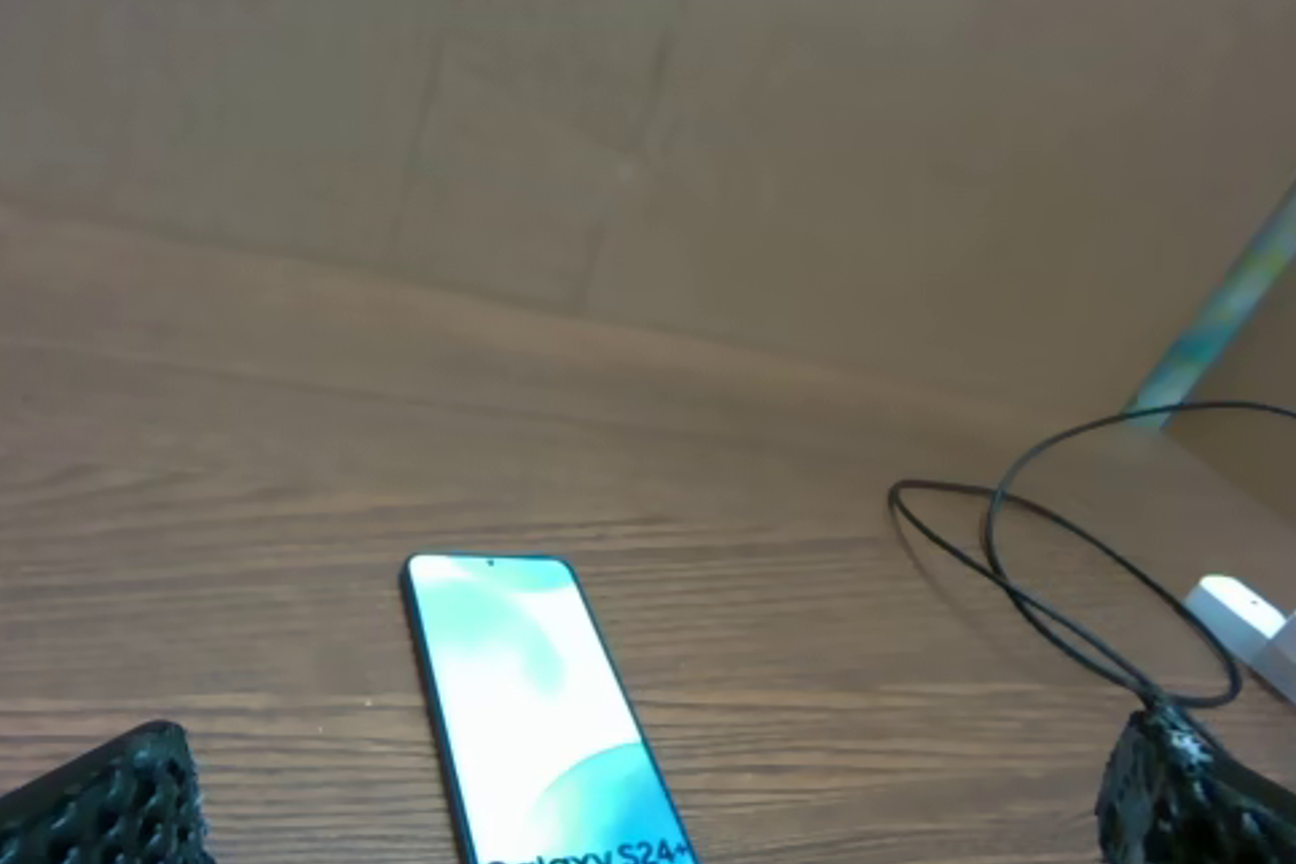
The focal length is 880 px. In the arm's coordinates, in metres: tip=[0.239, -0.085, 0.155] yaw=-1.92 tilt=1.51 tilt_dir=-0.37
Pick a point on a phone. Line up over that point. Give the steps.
Phone: at (546, 728)
Going straight down, the gripper lands: below the image
Gap right in the image ≈ 0.031 m
Gap up in the image ≈ 0.154 m
Image right, in the arm's axes = (cos(yaw), sin(yaw)) = (cos(-1.92), sin(-1.92)) = (-0.342, -0.940)
Image up, in the arm's axes = (-sin(yaw), cos(yaw)) = (0.940, -0.342)
Move = gap right × image right + gap up × image up = 0.031 × (-0.342, -0.940) + 0.154 × (0.940, -0.342) = (0.134, -0.082) m
Goal = tip + move = (0.239, -0.085) + (0.134, -0.082) = (0.373, -0.167) m
Distance to move = √(0.134² + (-0.082)²) = 0.157 m
Already lined up (within 0.02 m)? 0.157 ≥ 0.02, so no
